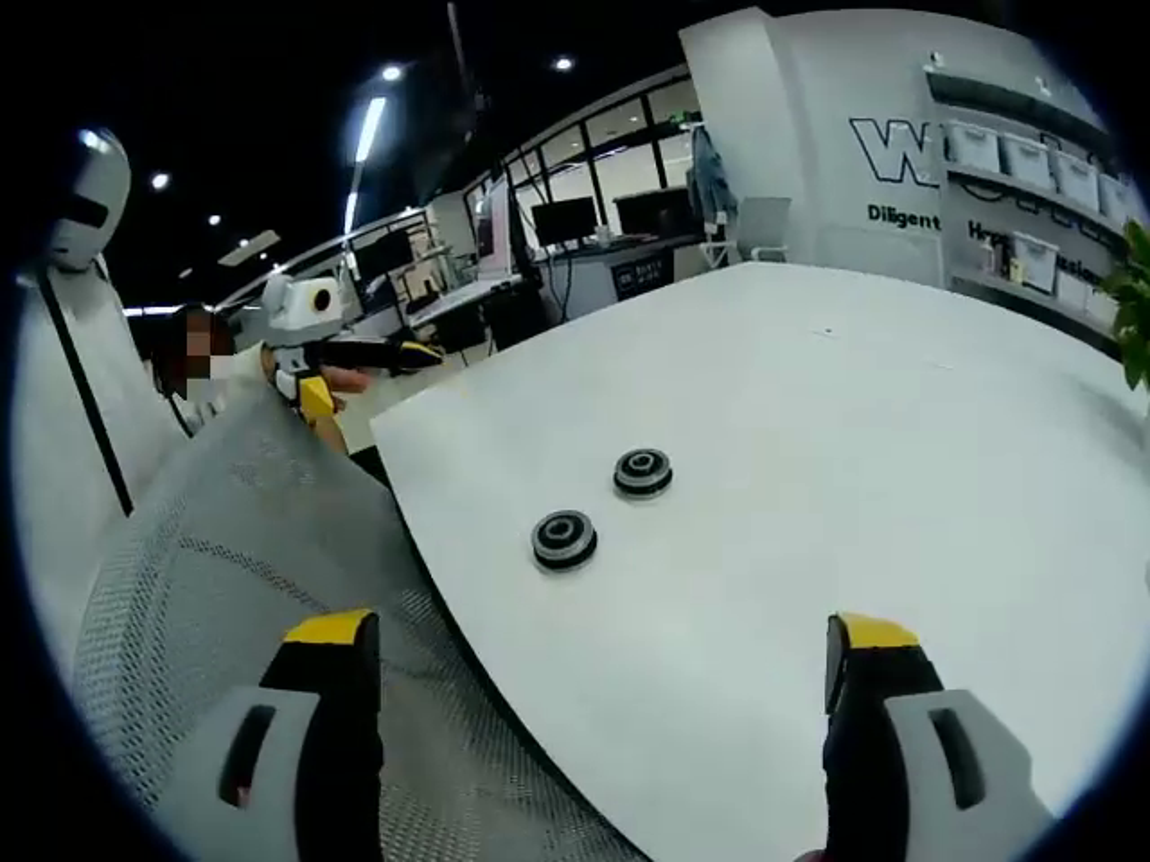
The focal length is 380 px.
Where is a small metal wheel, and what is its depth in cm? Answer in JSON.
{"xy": [565, 539], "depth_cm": 23.5}
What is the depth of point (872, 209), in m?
1.575
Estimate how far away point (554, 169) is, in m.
3.911
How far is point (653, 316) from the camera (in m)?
0.677
